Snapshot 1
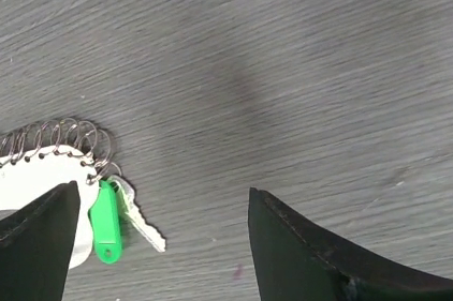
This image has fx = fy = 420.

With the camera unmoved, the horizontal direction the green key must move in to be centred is right.
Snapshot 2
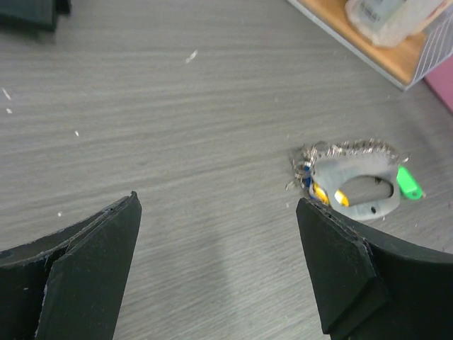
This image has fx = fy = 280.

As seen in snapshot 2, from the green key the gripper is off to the left.
